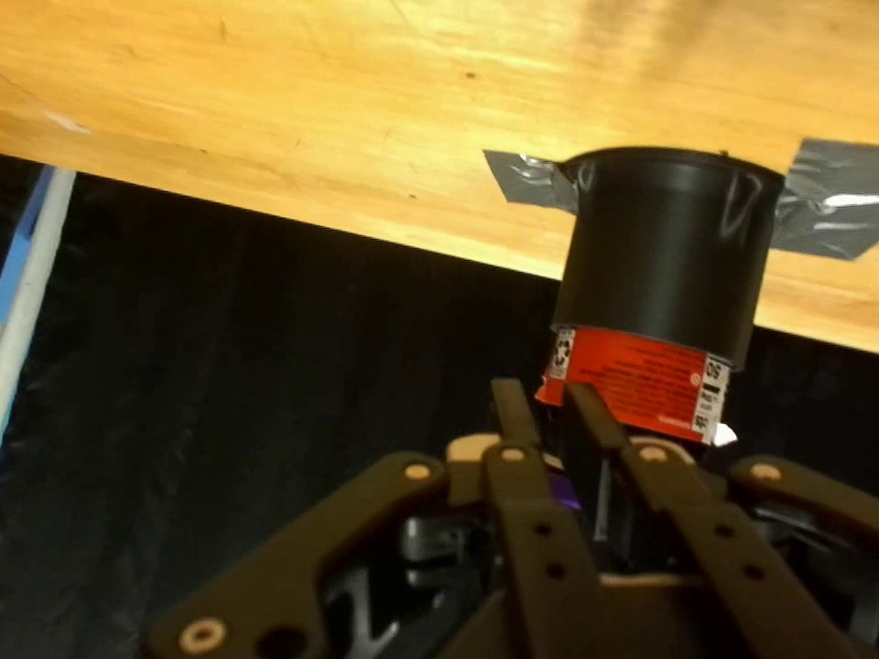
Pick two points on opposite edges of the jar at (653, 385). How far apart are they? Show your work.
True size ≈ 6.8 cm
Edge pixels: (551, 359), (722, 403)
Size in pixels = √((722 - 551)² + (403 - 359)²) = 177 px
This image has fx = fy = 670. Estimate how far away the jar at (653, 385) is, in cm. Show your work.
Distance = focal length × true size / size in pixels = 670 × 6.8 / 177 = 25.7 cm
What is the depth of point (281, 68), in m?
0.26
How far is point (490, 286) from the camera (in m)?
0.70
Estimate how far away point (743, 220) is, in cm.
25.9
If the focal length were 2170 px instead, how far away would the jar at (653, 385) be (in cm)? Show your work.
Distance = focal length × true size / size in pixels = 2170 × 6.8 / 177 = 83.4 cm
